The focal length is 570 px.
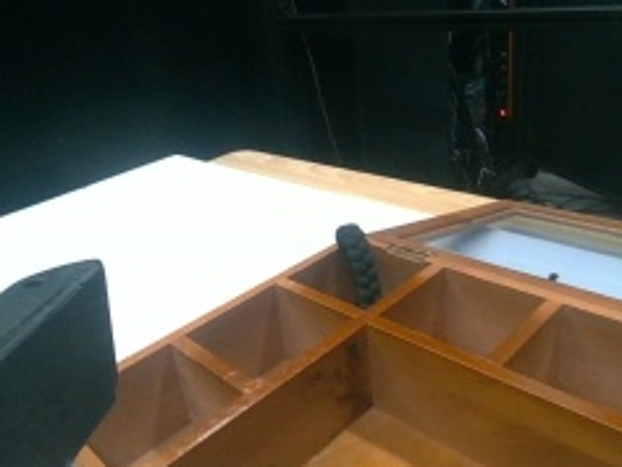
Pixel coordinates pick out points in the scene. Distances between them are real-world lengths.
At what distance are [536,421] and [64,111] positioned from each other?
1.136 metres

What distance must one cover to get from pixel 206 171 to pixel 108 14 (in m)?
0.703

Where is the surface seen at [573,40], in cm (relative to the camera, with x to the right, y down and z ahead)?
(82.4, -60.5, 176.5)

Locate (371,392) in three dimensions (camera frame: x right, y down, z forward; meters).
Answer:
(0.029, 0.076, 0.272)

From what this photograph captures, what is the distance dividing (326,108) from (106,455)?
1.455 meters

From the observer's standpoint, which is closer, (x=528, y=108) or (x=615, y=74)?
(x=615, y=74)

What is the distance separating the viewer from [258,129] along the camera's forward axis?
1566mm

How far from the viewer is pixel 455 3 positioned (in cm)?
199.7

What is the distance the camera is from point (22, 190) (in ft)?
3.601

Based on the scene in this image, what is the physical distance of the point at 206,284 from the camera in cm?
41.7

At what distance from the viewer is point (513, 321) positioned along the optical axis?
0.276 m

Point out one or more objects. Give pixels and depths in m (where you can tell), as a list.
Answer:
- box [455, 371]: 0.229 m
- cord [358, 266]

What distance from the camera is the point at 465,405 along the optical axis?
230mm

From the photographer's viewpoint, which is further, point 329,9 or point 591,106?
point 591,106

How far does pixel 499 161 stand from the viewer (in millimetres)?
2099

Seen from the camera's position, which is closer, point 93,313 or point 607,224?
point 93,313

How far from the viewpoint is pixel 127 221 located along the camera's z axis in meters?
0.545

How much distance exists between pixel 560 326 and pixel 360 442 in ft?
0.342
